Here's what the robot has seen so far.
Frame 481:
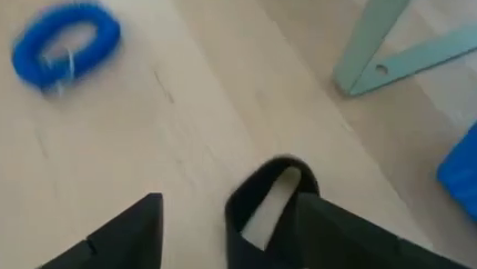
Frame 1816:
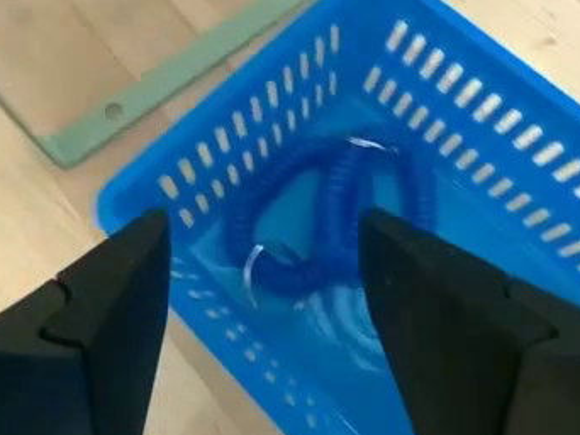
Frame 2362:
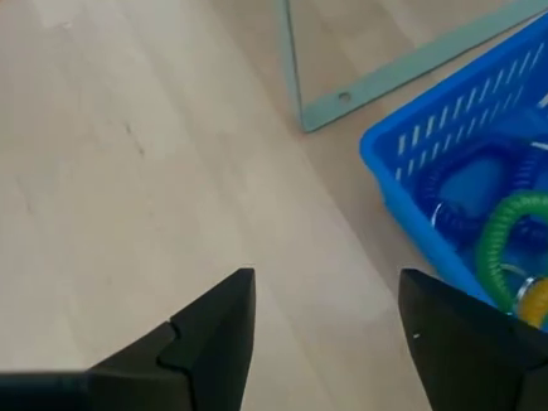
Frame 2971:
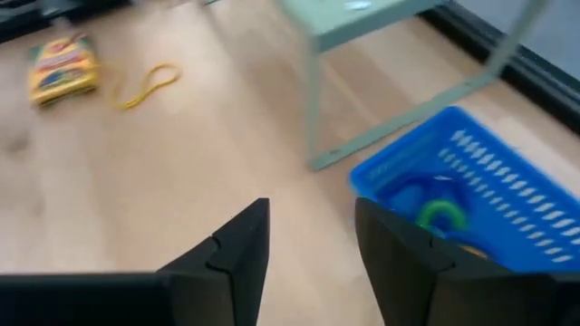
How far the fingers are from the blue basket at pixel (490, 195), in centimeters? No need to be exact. Distance is 21 cm.
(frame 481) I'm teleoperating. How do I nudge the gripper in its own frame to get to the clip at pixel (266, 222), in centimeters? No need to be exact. I'd say 2 cm to the right, 3 cm down and 4 cm forward.
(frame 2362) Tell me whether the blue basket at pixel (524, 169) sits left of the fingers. no
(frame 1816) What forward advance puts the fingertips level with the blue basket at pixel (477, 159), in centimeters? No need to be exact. 7 cm or so.
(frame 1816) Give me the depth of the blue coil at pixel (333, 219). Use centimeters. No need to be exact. Around 19 cm.
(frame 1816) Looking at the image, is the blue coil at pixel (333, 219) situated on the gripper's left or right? right
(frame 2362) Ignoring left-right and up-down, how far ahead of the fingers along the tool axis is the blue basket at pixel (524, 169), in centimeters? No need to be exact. About 8 cm.
